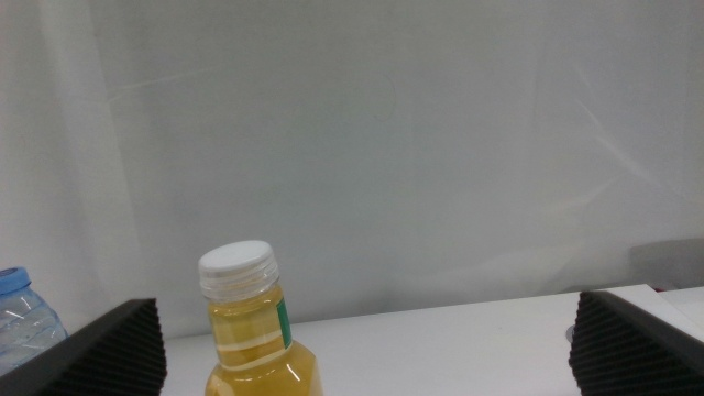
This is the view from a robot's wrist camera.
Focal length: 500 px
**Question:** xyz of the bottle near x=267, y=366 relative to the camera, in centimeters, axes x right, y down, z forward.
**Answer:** -3.8, 8.3, 24.8

